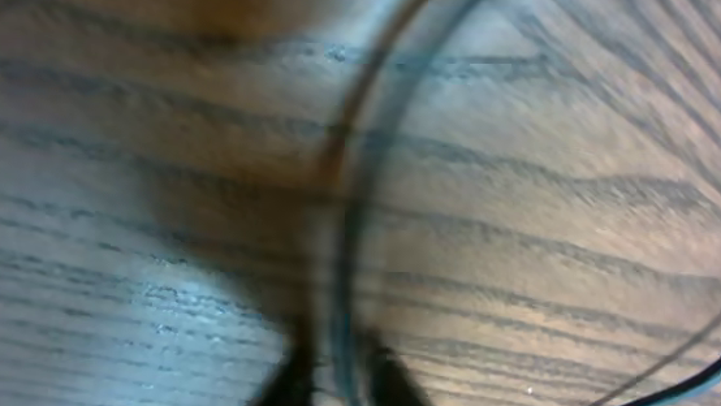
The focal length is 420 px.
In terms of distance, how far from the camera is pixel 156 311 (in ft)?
0.263

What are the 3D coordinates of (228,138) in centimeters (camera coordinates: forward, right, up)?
(6.6, -2.1, 1.0)

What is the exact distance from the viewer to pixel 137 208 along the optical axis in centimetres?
6.9

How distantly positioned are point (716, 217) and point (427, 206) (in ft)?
0.227

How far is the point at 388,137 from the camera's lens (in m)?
0.072

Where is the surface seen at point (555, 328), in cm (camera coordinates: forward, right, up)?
(10.6, 4.8, -3.1)

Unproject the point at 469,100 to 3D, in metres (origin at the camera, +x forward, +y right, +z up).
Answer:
(0.071, 0.018, 0.017)

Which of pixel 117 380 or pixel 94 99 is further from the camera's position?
pixel 117 380

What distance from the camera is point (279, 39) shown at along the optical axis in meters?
0.061

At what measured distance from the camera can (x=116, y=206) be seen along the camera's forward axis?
0.224ft

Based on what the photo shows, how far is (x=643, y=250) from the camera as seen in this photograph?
97mm

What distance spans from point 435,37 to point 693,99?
0.171 feet

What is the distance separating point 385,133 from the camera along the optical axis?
7.1 centimetres

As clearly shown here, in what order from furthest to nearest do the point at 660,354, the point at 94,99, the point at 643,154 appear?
1. the point at 660,354
2. the point at 643,154
3. the point at 94,99

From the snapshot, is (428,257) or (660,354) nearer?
(428,257)

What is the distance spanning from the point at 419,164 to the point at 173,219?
0.044m

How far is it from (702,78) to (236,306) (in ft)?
0.316

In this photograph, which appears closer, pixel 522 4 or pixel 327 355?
pixel 522 4

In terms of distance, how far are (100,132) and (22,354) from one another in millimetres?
52

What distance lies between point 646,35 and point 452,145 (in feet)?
0.118

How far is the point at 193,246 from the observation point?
0.075 m

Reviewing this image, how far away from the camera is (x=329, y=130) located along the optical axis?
69 mm

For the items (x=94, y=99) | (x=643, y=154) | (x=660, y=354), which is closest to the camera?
(x=94, y=99)
